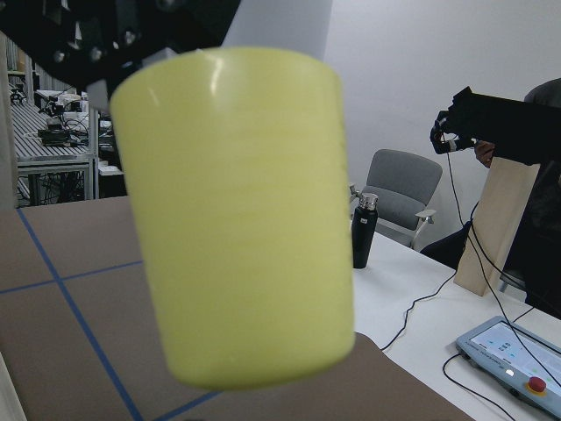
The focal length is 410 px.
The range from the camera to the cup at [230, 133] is 109 mm.
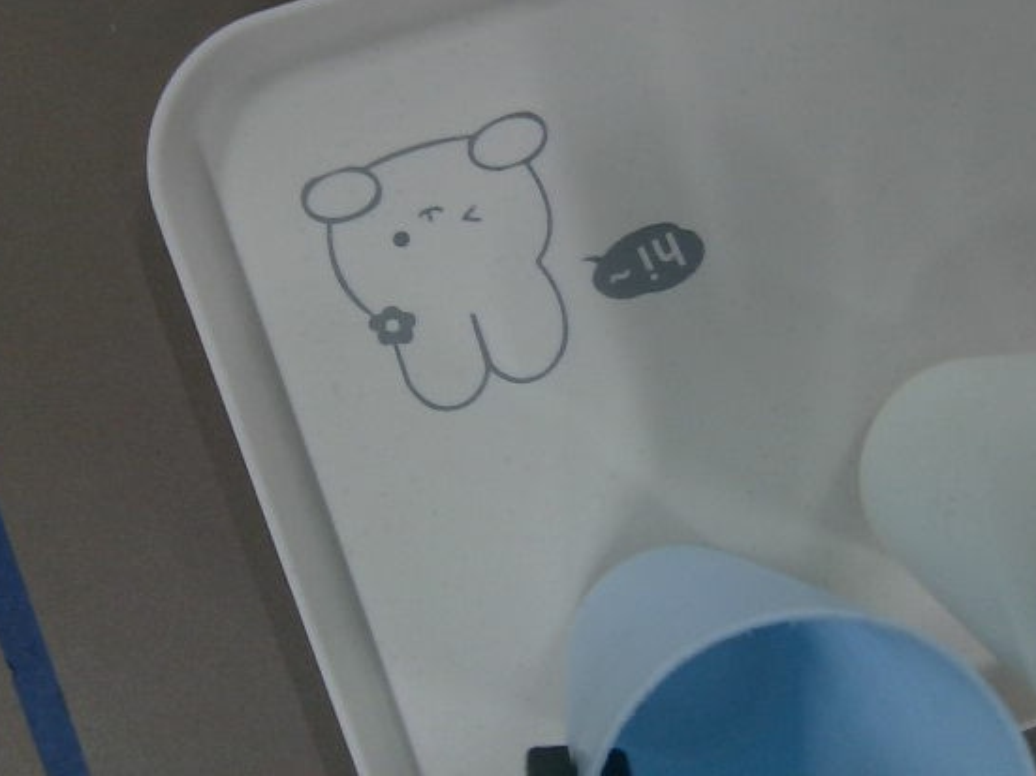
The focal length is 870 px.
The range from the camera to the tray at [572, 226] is 212 mm.
